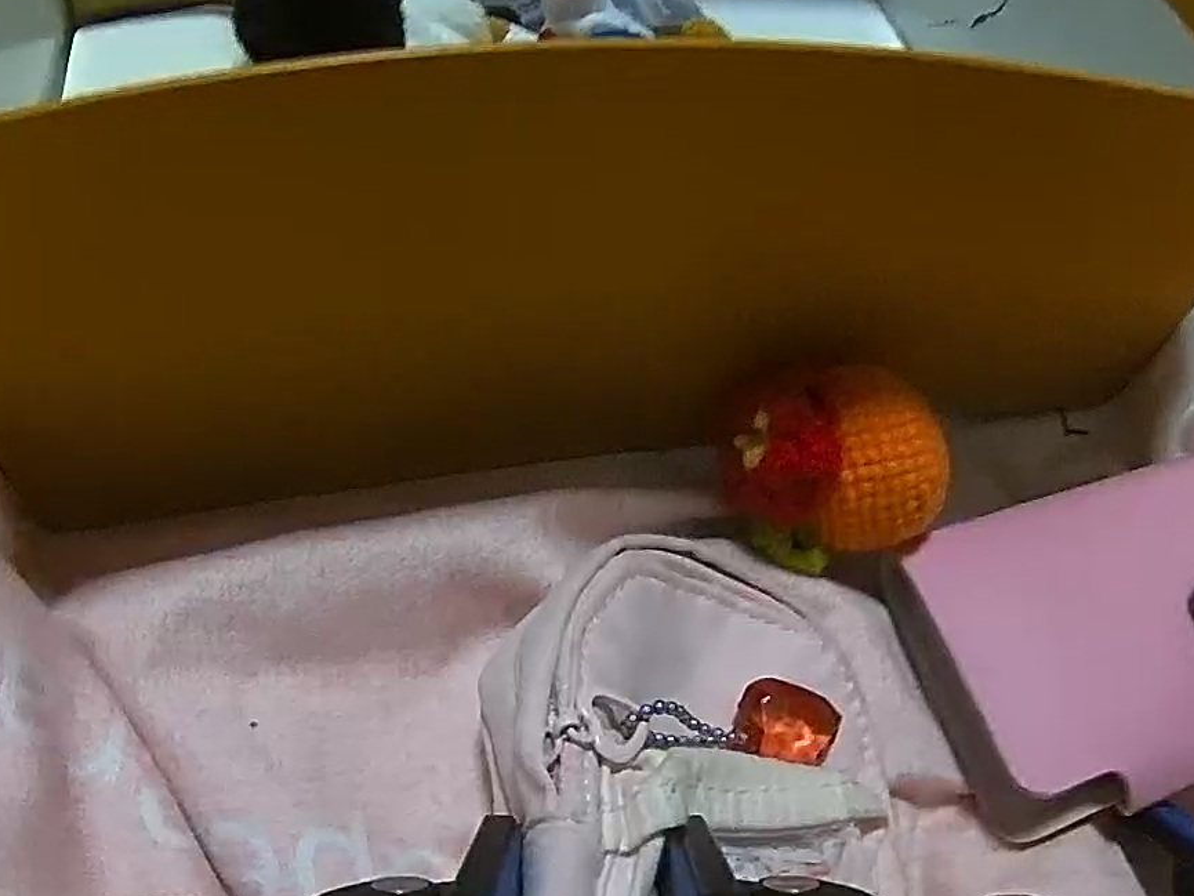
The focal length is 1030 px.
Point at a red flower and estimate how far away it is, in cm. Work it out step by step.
Position in the image: (791, 459)
Edge pixels: (756, 517), (809, 389)
Span in the image = √((809 - 756)² + (517 - 389)²) = 139 px
Physical span ≈ 2.9 cm
Depth = focal length · physical span / span in the image = 1030 · 2.9 / 139 = 21.5 cm
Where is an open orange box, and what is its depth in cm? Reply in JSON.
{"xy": [545, 268], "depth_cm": 17.6}
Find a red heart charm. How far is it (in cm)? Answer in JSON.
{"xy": [784, 719], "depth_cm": 17.9}
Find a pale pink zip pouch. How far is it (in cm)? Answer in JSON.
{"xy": [672, 642], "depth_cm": 17.9}
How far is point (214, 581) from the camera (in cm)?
18.9
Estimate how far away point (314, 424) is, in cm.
20.0
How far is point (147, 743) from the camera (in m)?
0.179
